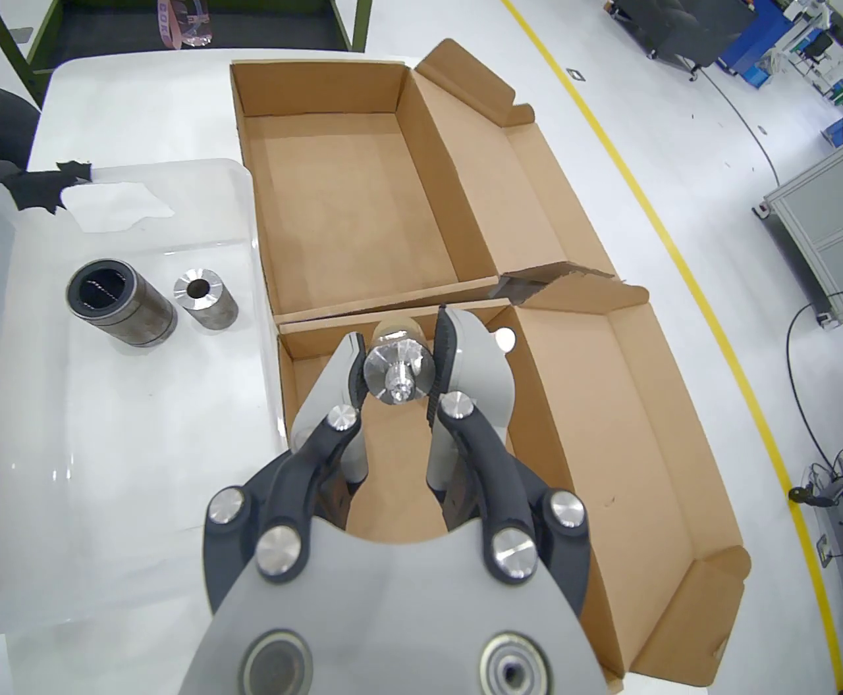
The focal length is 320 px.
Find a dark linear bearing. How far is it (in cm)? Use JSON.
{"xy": [122, 303], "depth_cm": 22.3}
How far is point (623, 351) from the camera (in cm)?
40.5
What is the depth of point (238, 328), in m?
0.305
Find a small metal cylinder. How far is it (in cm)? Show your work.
Location: (205, 299)
Endpoints: (183, 274), (232, 323)
Apparent span = sqrt((232 - 183)**2 + (323 - 274)**2) = 69 px
Physical span ~ 5.8 cm
Depth = focal length * physical span / apparent span = 320 * 5.8 / 69 = 26.9 cm
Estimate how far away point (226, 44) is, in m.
0.685
